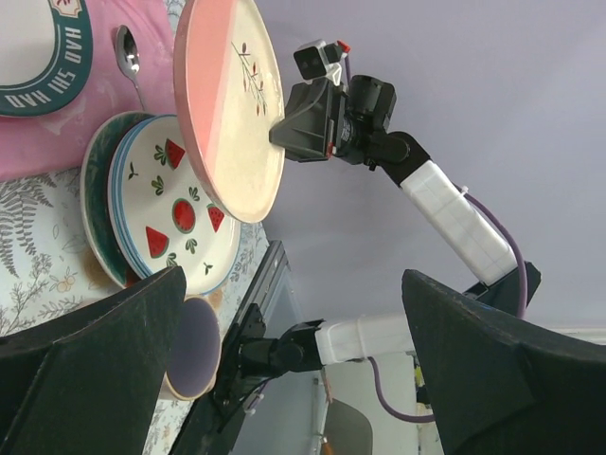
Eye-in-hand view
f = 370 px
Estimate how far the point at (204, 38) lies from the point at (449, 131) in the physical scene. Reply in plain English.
Best guess: 47.7 centimeters.
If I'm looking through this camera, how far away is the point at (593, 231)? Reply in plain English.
Roughly 65.3 centimeters.
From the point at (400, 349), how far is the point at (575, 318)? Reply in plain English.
It comes to 49.6 centimeters.
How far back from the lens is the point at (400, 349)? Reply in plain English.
51.7 centimeters or so.
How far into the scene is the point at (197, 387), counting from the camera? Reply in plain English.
Somewhere near 31.4 centimeters.
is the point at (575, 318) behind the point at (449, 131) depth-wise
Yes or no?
Yes.
